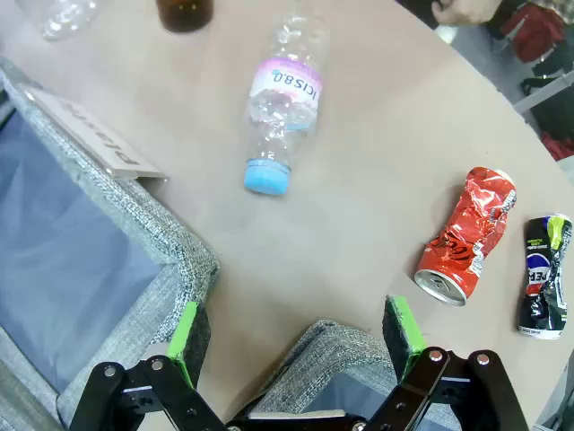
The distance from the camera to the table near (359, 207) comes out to 272 mm.
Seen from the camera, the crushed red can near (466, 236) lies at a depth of 248 mm.
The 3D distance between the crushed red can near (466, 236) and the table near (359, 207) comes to 98 mm.
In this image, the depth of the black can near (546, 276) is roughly 257 mm.
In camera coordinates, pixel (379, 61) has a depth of 295 mm.
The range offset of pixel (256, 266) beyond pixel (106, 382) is 176 mm.
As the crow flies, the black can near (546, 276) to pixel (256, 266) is 294 mm.
